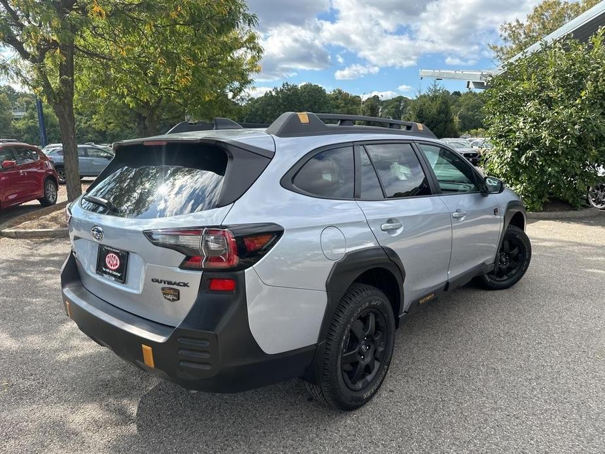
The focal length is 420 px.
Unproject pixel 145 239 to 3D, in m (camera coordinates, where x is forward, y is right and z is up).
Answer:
(2.14, -0.79, -0.06)

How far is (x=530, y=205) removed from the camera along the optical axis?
9.23m

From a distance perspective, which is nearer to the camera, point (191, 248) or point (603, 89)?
point (191, 248)

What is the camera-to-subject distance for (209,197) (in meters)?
2.15

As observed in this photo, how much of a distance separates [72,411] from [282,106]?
63787 millimetres

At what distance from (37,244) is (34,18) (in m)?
3.54

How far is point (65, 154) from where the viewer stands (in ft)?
28.9

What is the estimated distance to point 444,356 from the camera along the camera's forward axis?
3.32m

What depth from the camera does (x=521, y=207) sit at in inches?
184

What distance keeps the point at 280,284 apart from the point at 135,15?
7.05 metres

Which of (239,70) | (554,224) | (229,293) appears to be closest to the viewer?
(229,293)

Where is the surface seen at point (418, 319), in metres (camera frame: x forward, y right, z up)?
(4.02, 1.10, -0.88)

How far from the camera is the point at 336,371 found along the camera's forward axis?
8.01 ft

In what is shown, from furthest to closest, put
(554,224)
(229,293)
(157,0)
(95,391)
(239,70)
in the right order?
(239,70) > (554,224) > (157,0) > (95,391) > (229,293)

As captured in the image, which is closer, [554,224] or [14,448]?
[14,448]

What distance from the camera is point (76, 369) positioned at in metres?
3.20

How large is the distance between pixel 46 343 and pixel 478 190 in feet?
13.4

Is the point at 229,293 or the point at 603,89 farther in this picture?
the point at 603,89

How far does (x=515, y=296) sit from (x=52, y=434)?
434cm

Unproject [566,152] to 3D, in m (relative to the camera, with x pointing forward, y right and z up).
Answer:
(8.53, 5.33, 1.50)

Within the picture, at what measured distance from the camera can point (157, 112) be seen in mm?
21062

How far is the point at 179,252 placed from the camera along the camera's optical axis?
205cm

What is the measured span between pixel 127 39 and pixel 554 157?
894 centimetres
